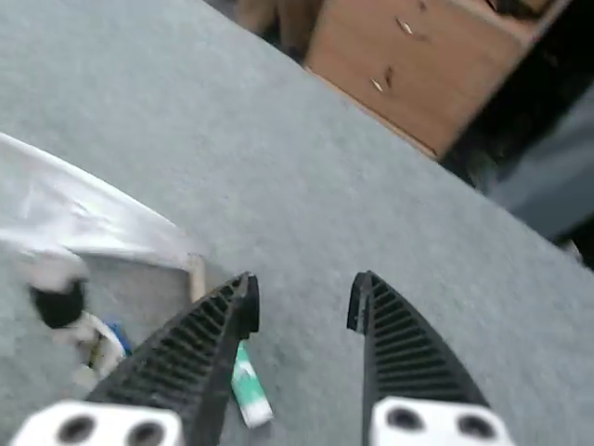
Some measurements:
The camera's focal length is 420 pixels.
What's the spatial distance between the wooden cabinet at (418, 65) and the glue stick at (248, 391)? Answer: 1053mm
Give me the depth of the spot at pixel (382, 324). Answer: 105mm
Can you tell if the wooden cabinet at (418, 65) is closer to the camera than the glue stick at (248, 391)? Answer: No
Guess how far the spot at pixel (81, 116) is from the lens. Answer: 398mm
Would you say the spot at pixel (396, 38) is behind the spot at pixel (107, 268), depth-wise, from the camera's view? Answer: Yes
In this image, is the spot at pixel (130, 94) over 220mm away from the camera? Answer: Yes
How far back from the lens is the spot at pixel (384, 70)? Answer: 1194mm
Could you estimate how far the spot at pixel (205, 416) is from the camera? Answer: 86mm
